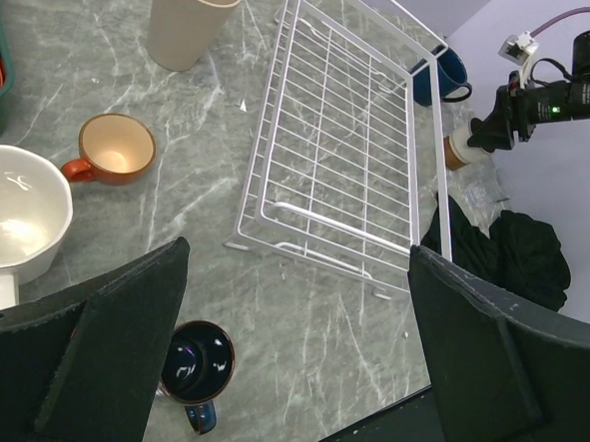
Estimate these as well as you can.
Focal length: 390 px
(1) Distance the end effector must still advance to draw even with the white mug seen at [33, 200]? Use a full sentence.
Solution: For the fingertips to be even with the white mug seen at [33, 200], the arm must advance 0.094m.
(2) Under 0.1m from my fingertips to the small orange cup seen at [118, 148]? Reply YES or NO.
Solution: NO
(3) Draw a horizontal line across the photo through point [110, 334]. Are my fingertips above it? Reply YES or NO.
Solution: YES.
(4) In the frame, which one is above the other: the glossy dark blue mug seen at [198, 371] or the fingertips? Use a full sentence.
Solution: In the frame, the fingertips are above the glossy dark blue mug seen at [198, 371].
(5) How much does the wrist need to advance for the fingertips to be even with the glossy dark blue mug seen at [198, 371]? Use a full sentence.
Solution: Depth-wise, along the approach, the glossy dark blue mug seen at [198, 371] lies in front of the fingers by 0.018m.
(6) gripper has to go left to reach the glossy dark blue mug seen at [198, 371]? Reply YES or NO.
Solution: YES
